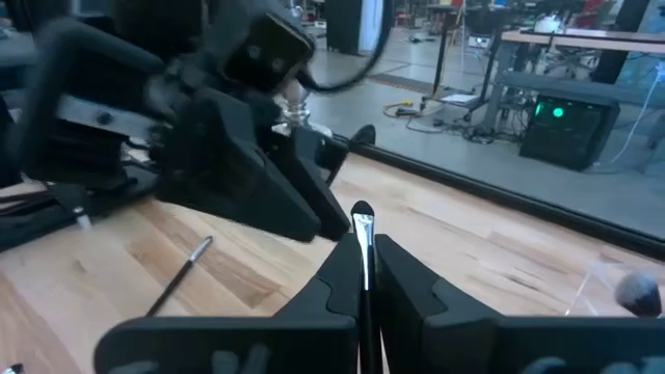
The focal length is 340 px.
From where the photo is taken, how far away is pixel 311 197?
169 millimetres

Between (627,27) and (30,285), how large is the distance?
376.4 cm

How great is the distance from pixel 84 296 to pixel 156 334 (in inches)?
15.36

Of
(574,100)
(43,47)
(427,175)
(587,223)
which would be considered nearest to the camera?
(43,47)

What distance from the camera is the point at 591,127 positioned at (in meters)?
2.31

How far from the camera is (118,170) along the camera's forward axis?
0.15 metres

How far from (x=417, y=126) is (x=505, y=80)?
79.7cm

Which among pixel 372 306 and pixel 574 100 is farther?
pixel 574 100

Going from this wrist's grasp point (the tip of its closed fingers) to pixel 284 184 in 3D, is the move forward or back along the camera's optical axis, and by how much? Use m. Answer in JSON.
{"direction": "forward", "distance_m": 0.041}

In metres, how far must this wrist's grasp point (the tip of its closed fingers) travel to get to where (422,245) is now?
0.32

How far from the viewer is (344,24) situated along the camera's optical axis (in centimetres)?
547.1

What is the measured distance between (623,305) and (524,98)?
3019 mm

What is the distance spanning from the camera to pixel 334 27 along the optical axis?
557.8cm

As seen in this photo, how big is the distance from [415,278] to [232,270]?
0.33 metres

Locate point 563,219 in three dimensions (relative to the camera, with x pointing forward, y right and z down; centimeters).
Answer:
(44.8, 30.8, 4.2)

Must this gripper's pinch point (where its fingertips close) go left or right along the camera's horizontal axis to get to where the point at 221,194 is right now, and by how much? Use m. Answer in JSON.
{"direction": "left", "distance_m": 0.062}

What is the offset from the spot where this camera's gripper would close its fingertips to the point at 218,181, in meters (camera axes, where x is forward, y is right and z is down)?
(0.045, -0.063, -0.022)

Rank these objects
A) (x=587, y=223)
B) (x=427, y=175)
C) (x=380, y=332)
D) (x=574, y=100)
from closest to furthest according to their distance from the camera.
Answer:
(x=380, y=332) < (x=587, y=223) < (x=427, y=175) < (x=574, y=100)

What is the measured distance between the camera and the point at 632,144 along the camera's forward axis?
2.48 metres

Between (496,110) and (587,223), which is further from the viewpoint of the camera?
(496,110)

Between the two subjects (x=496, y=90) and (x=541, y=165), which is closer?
(x=541, y=165)

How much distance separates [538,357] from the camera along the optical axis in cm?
3.6

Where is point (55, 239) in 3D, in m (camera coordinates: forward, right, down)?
(0.411, -0.342, 0.063)

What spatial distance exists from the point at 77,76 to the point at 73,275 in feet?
1.07

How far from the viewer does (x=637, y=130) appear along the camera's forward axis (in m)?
2.42

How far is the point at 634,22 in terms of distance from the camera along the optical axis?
2620 millimetres

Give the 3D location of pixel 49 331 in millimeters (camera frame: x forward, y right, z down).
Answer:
(301, -256, 129)
